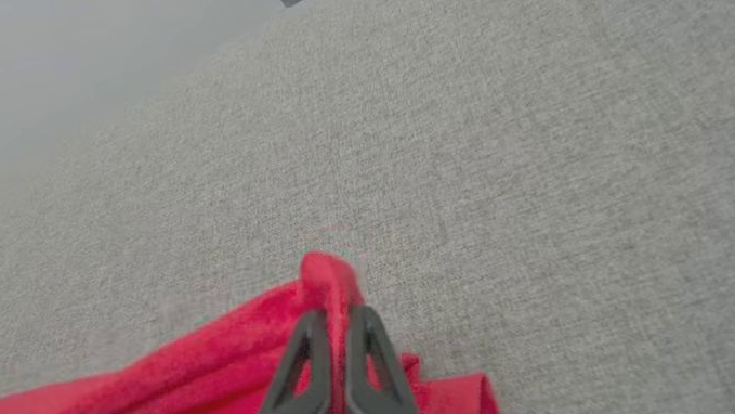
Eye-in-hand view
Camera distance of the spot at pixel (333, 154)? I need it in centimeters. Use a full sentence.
Looking through the camera, the spot at pixel (333, 154) is about 20.8 centimeters away.
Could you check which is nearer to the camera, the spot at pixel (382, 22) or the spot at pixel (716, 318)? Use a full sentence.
Between the spot at pixel (382, 22) and the spot at pixel (716, 318), the one more in the foreground is the spot at pixel (716, 318).
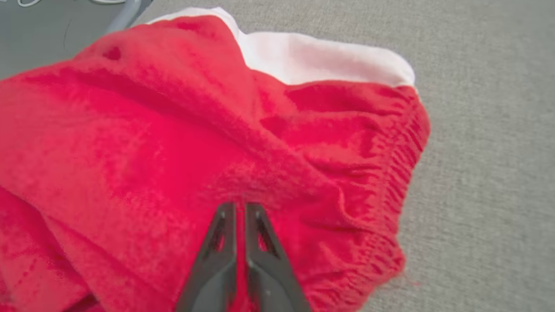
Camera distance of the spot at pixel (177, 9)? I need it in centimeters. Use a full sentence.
Looking through the camera, the spot at pixel (177, 9) is about 22.6 centimeters away.
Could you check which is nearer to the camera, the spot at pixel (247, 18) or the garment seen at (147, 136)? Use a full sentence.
Between the spot at pixel (247, 18) and the garment seen at (147, 136), the one more in the foreground is the garment seen at (147, 136).
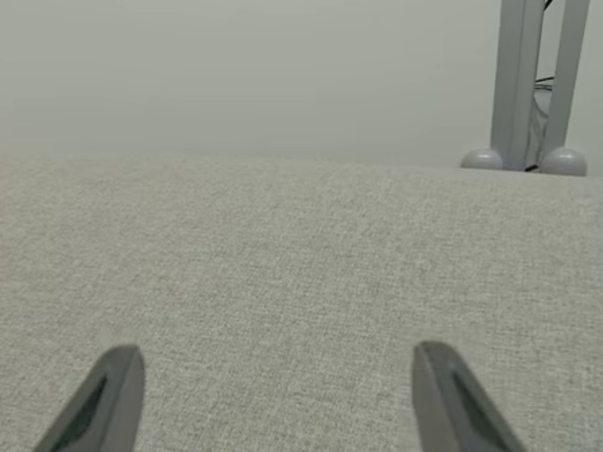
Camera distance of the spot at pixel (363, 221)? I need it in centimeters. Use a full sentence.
Looking through the camera, the spot at pixel (363, 221) is about 31.6 centimeters away.
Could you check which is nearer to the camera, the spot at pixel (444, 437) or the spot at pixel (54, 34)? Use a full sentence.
Between the spot at pixel (444, 437) and the spot at pixel (54, 34), the one more in the foreground is the spot at pixel (444, 437).
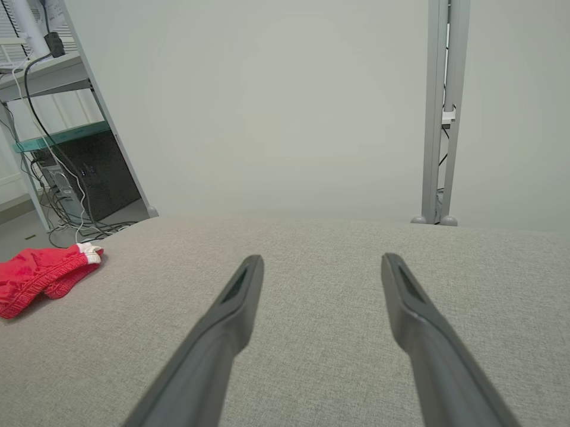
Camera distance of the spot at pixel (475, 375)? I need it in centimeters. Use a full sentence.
Looking through the camera, the spot at pixel (475, 375) is about 5.6 centimeters away.
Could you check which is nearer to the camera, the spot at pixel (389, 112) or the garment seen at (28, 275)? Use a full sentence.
Between the spot at pixel (389, 112) and the garment seen at (28, 275), the one more in the foreground is the garment seen at (28, 275).
